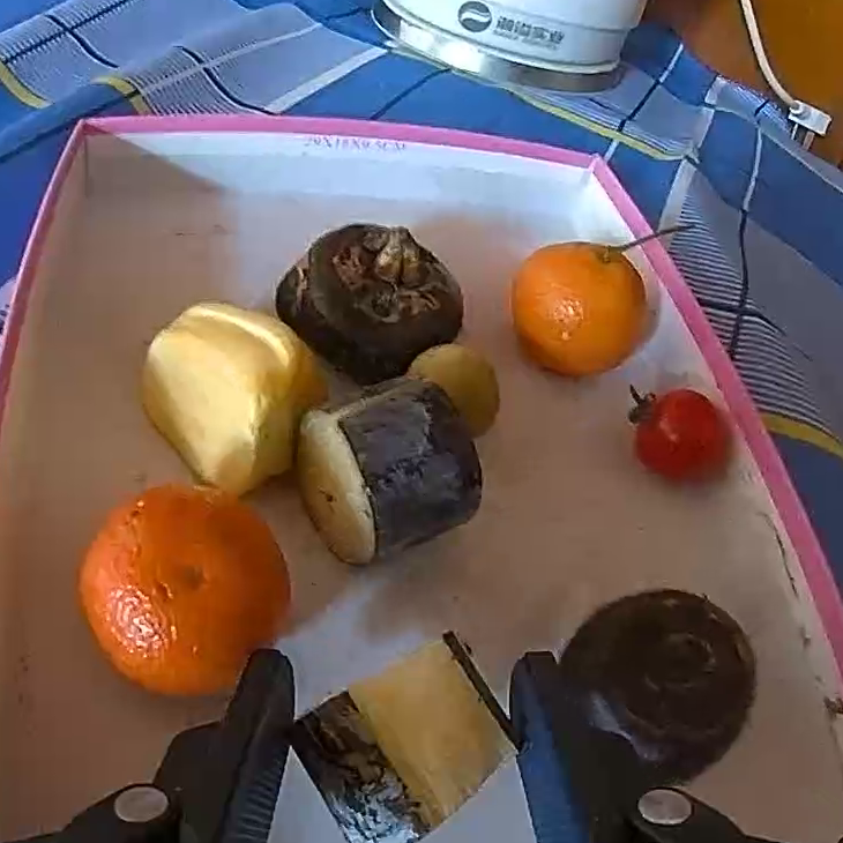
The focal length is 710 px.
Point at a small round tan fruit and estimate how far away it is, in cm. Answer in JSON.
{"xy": [464, 373], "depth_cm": 17.3}
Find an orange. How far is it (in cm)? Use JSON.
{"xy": [183, 582], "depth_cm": 11.5}
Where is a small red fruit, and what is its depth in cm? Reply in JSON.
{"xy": [683, 435], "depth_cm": 18.1}
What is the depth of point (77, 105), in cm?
21.5
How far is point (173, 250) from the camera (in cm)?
20.5
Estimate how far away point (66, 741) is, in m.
0.124
